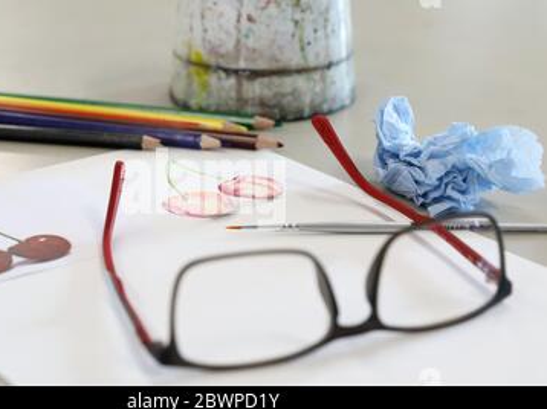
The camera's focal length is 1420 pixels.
Q1. Can you estimate how long the black eyeglasses seen at (304, 293) is (mm)? Number only.
A1. 156

Q2. Is it the black eyeglasses seen at (304, 293) or the orange colored pencil seen at (55, 110) that's closer to the camera?
A2. black eyeglasses

